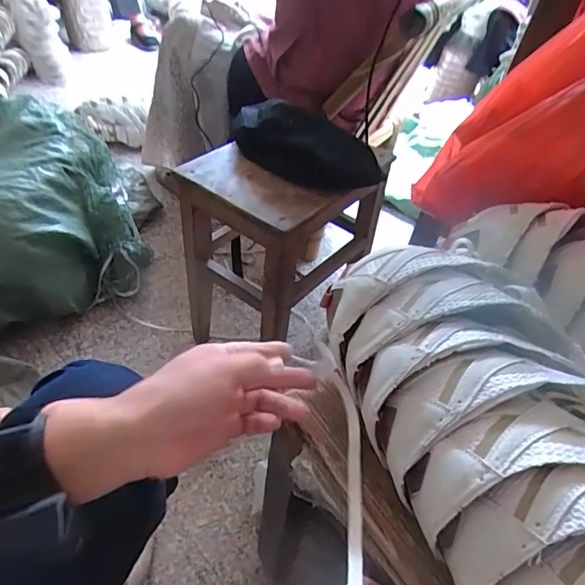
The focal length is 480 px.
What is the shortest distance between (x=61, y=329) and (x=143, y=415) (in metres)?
0.846

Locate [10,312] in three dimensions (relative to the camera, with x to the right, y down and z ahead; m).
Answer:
(-0.571, 0.040, 0.970)

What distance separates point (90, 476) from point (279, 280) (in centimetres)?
47.5

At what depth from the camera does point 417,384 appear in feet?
1.054

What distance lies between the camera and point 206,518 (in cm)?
79.8

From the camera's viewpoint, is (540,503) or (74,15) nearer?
(540,503)

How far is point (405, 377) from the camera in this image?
319mm

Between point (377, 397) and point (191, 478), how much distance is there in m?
0.617

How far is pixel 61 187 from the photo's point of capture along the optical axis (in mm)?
1003

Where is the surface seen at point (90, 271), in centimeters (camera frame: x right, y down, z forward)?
(-43.2, -4.5, 102.0)

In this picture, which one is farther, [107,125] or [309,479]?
[107,125]

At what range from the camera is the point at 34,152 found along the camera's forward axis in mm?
1000

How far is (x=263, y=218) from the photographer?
694mm

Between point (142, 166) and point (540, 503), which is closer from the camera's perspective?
point (540, 503)

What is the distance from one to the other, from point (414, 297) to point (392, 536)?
18.0 centimetres

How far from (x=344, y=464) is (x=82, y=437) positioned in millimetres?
201

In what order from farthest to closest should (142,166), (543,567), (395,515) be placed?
(142,166), (395,515), (543,567)

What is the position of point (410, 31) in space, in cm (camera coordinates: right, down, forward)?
(19.4, -42.9, 78.5)

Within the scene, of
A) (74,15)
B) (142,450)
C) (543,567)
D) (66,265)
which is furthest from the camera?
(74,15)

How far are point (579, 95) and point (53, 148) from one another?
957 mm

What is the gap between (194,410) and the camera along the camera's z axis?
0.307m

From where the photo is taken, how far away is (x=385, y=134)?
126.0cm

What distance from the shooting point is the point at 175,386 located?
0.308m
